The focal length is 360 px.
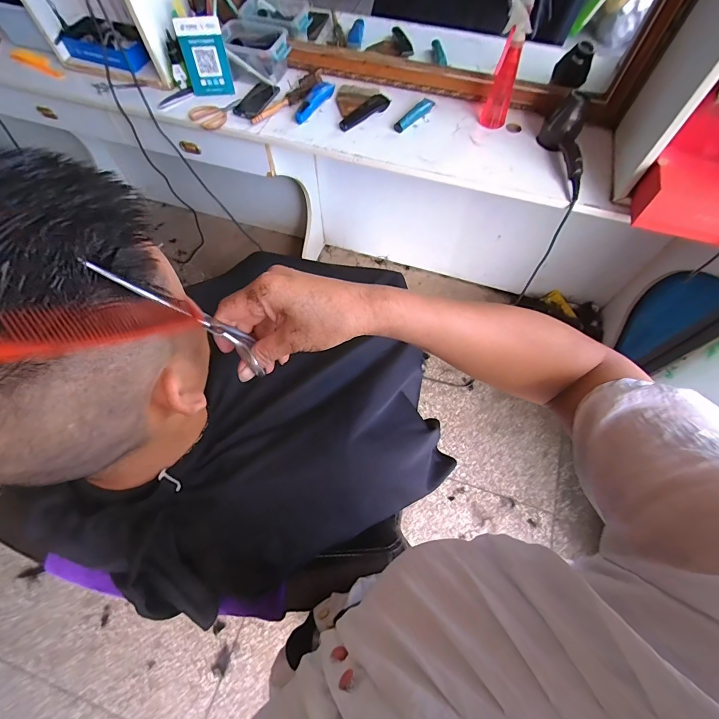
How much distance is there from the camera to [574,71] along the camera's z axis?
1.00 meters

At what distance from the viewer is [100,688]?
41.63 inches

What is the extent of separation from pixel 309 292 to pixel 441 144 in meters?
0.93

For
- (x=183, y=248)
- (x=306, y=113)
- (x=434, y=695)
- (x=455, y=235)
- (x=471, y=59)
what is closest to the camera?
(x=434, y=695)

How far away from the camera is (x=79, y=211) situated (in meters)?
0.22

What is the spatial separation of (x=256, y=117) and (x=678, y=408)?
3.798 ft

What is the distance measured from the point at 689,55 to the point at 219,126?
1097mm

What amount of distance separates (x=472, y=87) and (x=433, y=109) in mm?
126

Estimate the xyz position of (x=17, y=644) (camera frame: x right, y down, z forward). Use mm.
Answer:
(-1024, 851, 1085)

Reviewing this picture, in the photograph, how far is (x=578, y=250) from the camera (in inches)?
50.59

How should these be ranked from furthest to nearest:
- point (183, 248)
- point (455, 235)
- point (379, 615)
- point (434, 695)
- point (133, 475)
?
point (183, 248), point (455, 235), point (133, 475), point (379, 615), point (434, 695)

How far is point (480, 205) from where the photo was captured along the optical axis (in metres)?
1.33

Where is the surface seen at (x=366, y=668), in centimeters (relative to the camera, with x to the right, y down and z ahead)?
(0.4, 18.1, 21.3)

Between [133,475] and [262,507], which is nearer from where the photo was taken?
[133,475]

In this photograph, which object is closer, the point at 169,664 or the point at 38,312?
the point at 38,312

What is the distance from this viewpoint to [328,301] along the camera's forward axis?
0.26 metres

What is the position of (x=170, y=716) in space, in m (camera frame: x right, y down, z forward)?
(-0.533, 1.009, 1.025)

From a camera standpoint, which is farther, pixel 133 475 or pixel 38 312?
pixel 133 475

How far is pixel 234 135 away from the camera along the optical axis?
1.02 metres

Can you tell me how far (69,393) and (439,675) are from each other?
255mm

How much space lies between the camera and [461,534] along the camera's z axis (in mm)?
1240

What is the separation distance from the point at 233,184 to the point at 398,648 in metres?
1.72

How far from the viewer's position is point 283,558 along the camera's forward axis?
0.43 m
